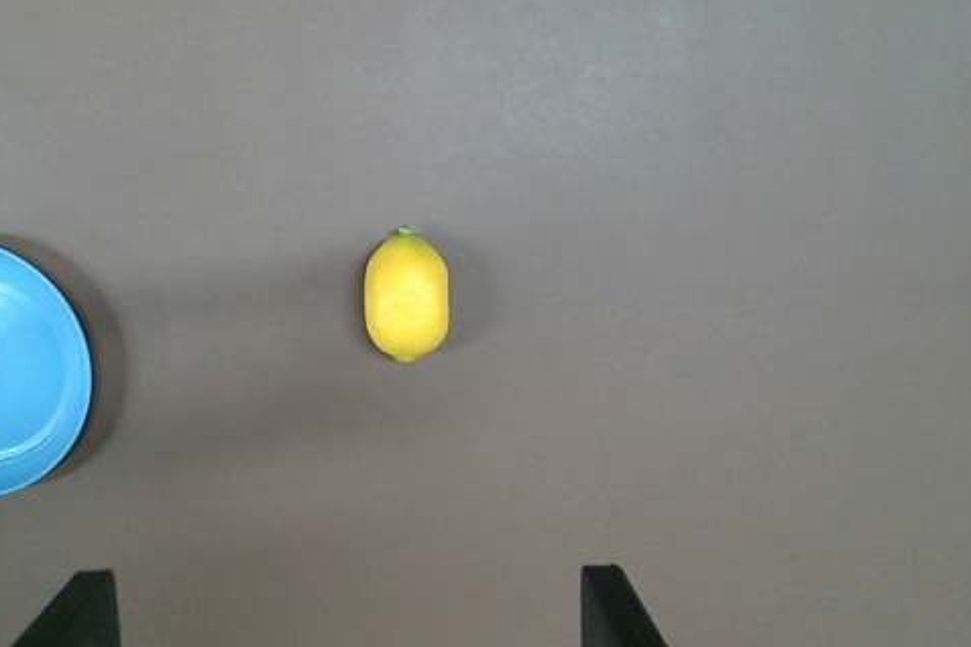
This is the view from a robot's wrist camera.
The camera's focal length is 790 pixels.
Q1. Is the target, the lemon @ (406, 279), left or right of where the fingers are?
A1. Right

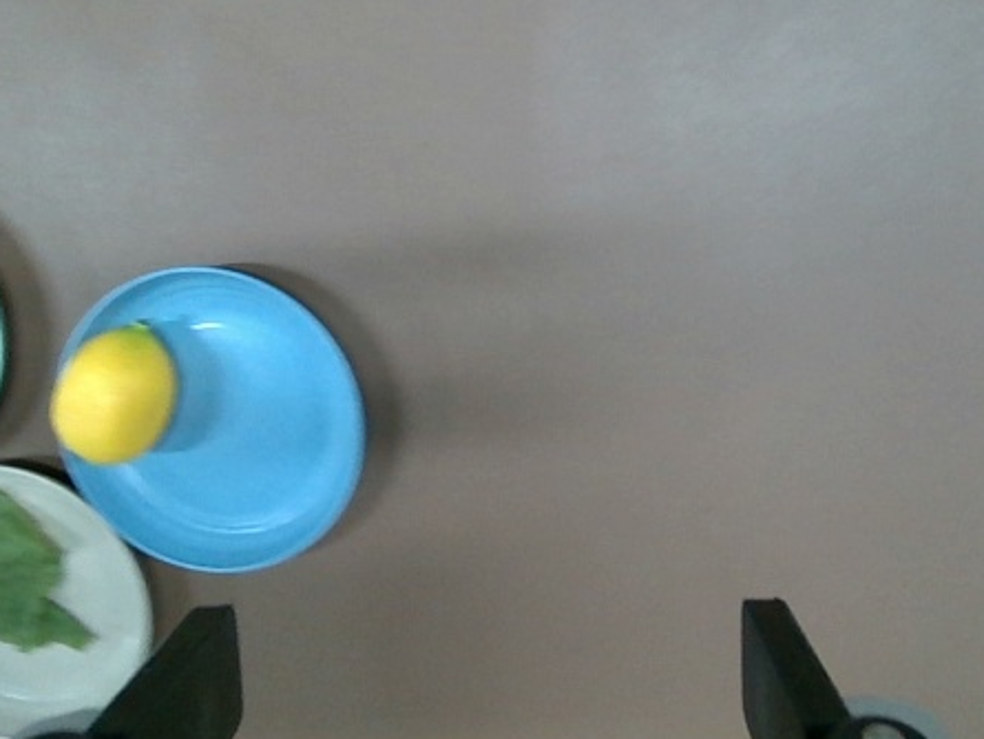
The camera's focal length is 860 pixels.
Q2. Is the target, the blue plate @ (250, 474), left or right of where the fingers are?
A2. Left

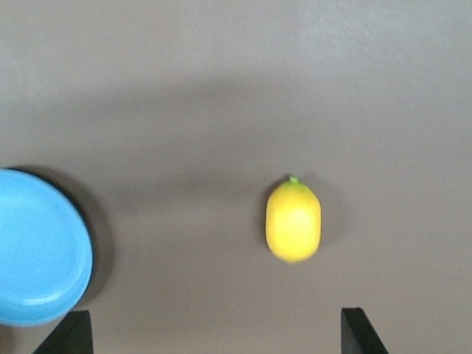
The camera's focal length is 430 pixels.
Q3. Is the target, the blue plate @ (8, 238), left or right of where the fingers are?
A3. Left

